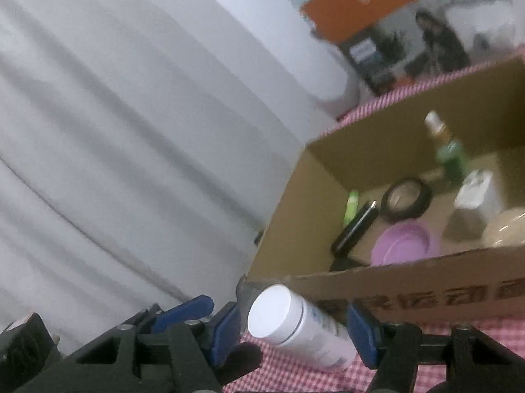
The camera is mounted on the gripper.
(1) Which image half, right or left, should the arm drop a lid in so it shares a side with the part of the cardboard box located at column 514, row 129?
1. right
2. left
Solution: 1
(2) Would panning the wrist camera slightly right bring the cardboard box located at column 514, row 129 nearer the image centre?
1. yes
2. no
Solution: 1
